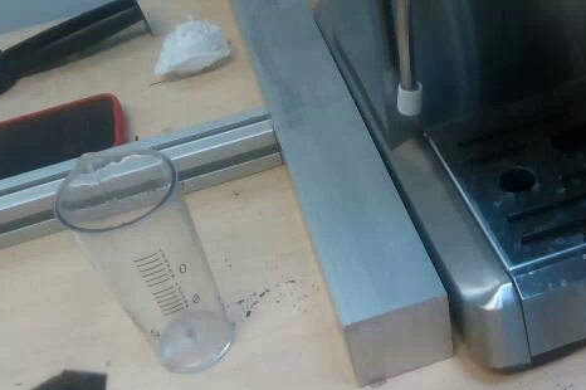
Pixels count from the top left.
<question>left or right: which way does the rail near (229, 151) go to reach the square aluminium bar near (346, 209)?</question>
<answer>right</answer>
<question>Which side is the crumpled white tissue near (191, 45) on compared to the thin steam wand near (405, 33) in the image, right or left?</question>
<answer>left</answer>
<question>The gripper's maximum opening is 12 centimeters. Is the crumpled white tissue near (191, 45) too wide to go between the fingers?</question>
<answer>no</answer>
<question>What depth direction, closer to the camera or farther from it, takes the crumpled white tissue near (191, 45) to the thin steam wand near (405, 33)?</question>
<answer>closer</answer>
